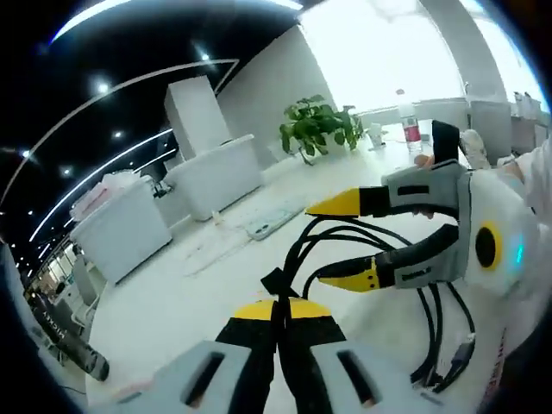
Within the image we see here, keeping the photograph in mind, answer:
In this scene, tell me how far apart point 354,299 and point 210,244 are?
0.397 meters

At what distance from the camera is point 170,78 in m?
2.218

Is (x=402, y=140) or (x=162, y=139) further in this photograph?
(x=162, y=139)

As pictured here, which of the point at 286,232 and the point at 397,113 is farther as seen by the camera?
the point at 397,113

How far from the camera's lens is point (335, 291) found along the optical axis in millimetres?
198

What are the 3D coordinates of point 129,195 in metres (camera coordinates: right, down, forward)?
(-0.542, -0.052, 0.477)

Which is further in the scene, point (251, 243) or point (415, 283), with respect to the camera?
point (251, 243)

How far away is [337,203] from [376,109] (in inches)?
94.02

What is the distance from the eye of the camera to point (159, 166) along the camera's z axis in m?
4.376

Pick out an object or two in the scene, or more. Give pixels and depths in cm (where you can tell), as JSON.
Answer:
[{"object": "black data cable", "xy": [379, 236]}, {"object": "white desktop", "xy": [165, 302], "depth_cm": 28.3}, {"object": "potted plant", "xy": [314, 138], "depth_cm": 80.4}, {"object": "black Velcro strap", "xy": [278, 283]}, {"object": "water bottle", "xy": [410, 134]}]

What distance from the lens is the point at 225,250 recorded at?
39.8 cm

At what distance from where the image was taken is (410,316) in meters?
0.122

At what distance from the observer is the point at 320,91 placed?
216.4 cm

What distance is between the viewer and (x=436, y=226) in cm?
20.3

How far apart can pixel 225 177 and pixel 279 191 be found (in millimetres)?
233

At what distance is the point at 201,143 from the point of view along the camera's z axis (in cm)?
257.3

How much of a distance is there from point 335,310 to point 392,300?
65 mm

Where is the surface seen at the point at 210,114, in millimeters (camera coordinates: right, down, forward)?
(-1225, -1627, 2610)
